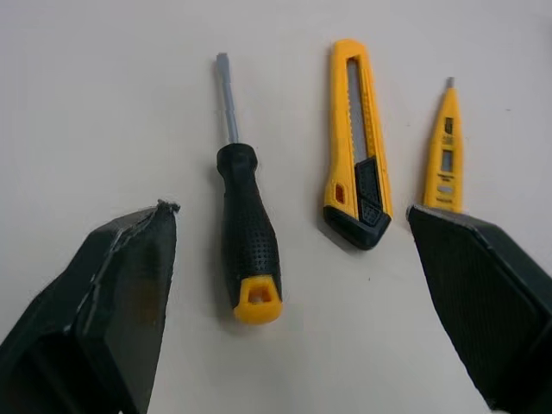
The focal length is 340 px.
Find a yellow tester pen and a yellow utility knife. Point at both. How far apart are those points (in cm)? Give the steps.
Yellow tester pen: pixel (443, 180), depth ≈ 18.8 cm
Yellow utility knife: pixel (357, 196), depth ≈ 17.0 cm
Difference in the image plane ≈ 5.3 cm
Depth difference = 18.8 - 17.0 = 1.8 cm
Distance = √(difference in the image plane² + depth difference²) = √(5.3² + 1.8²) = 5.6 cm
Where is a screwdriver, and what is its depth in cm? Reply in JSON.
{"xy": [250, 246], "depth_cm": 14.2}
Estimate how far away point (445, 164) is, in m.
0.193
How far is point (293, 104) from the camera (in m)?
0.203
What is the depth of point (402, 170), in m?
0.202
